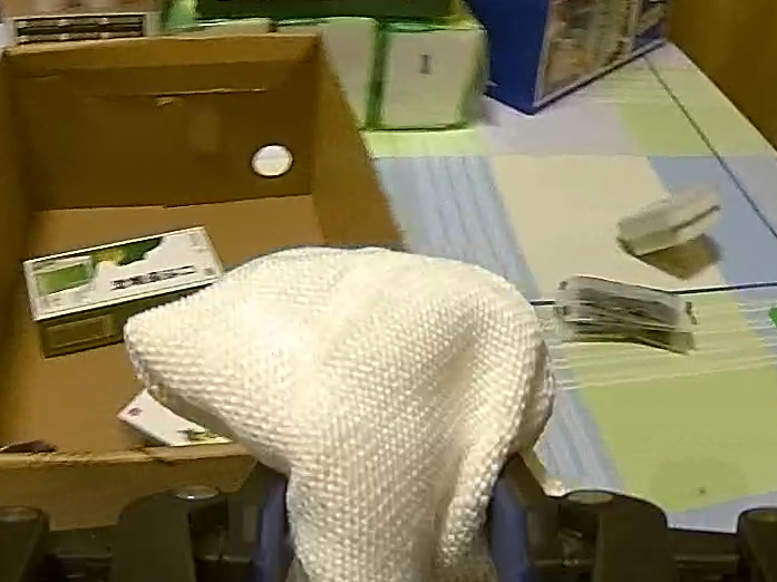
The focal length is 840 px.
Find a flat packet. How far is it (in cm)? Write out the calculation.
Pixel: (627, 314)
Edge pixels: (553, 305), (692, 321)
Span in pixels = √((692 − 553)² + (321 − 305)²) = 140 px
True span ≈ 9.2 cm
Distance from the camera = focal length × true span ÷ span in pixels = 840 × 9.2 ÷ 140 = 55.2 cm
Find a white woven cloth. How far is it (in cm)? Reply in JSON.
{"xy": [353, 398], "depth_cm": 12.4}
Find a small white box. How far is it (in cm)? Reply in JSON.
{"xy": [671, 220], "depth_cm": 54.6}
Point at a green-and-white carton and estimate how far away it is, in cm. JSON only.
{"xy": [119, 287], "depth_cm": 46.2}
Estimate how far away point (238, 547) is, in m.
0.10
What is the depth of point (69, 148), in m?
0.54
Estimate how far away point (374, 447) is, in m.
0.12
